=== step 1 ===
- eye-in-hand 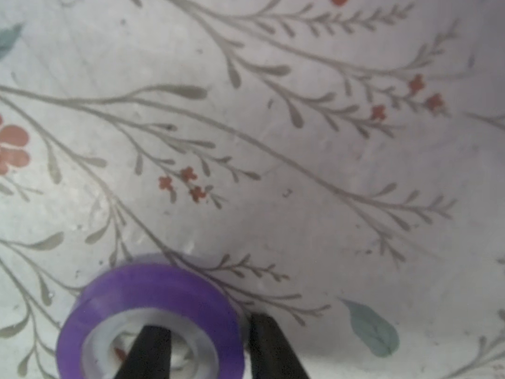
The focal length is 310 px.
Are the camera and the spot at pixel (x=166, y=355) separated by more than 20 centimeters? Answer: no
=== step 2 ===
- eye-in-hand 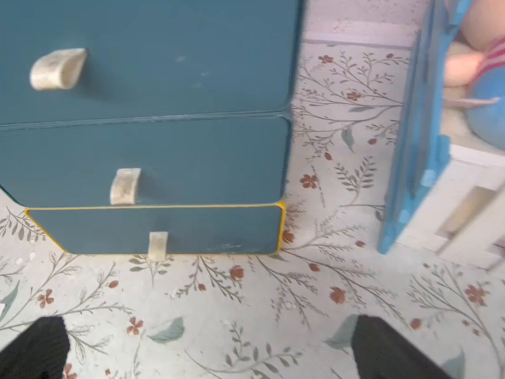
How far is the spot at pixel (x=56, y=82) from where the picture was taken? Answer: Roughly 10.4 centimeters.
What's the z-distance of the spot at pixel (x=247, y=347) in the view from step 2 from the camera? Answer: That's 24.0 centimeters.
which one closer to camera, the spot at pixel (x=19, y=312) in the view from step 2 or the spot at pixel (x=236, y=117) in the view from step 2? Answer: It looks like the spot at pixel (x=236, y=117) in the view from step 2 is nearer.
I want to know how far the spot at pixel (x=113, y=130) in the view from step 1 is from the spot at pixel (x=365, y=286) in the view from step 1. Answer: About 8.3 centimeters apart.
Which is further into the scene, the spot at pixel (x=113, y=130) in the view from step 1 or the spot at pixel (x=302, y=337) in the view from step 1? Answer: Farther: the spot at pixel (x=302, y=337) in the view from step 1
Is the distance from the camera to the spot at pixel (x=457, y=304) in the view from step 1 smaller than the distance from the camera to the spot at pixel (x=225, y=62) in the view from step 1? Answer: no
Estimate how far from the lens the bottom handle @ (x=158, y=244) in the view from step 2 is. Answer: About 23.2 centimeters.
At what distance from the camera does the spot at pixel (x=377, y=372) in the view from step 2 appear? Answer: 10.1 centimeters.
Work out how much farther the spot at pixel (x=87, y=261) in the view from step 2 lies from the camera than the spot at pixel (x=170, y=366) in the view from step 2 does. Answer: The spot at pixel (x=87, y=261) in the view from step 2 is farther by 4.1 centimeters.
